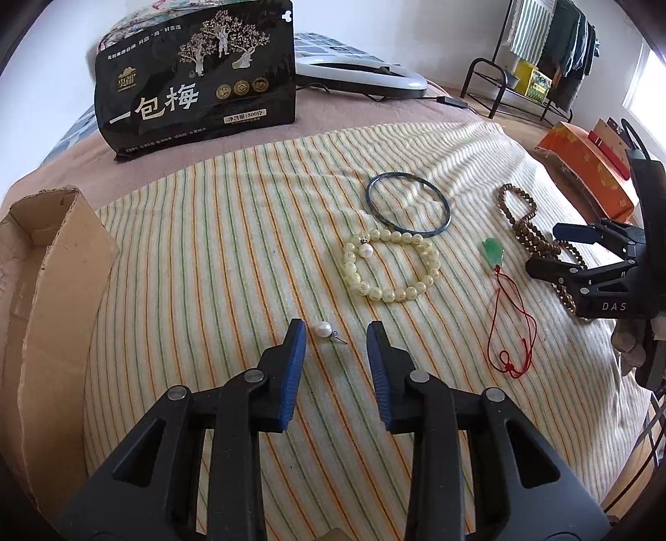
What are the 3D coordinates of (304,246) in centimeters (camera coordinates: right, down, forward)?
(-1.9, -1.1, 16.2)

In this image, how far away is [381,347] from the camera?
0.306 ft

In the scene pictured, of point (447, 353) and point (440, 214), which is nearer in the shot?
point (447, 353)

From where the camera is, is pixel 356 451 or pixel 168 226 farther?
pixel 168 226

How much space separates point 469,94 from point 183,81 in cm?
208.3

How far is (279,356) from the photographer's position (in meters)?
0.088

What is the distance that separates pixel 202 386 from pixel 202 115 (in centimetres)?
25.3

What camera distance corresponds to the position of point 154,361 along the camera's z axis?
110mm

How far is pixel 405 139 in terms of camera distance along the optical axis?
250 mm

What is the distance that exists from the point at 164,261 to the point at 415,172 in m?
0.216

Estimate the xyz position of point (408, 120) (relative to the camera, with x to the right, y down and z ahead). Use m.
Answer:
(0.097, -0.187, 0.291)

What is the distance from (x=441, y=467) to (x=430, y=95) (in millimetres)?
514

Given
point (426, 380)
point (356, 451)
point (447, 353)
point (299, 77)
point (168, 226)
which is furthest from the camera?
point (299, 77)

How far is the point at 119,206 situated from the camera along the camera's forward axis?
169 millimetres

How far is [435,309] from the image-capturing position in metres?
0.147

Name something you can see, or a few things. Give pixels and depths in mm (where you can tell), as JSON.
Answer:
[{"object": "cream bead bracelet", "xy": [389, 266]}, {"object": "clothes rack", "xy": [541, 50]}, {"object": "black snack bag", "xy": [196, 79], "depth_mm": 189}, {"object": "pearl earring", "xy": [324, 330], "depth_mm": 130}, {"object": "striped cloth", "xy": [208, 250], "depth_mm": 154}, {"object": "cardboard box", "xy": [42, 266]}]

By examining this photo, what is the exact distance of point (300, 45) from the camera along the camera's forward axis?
696 mm

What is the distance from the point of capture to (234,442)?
0.157 ft
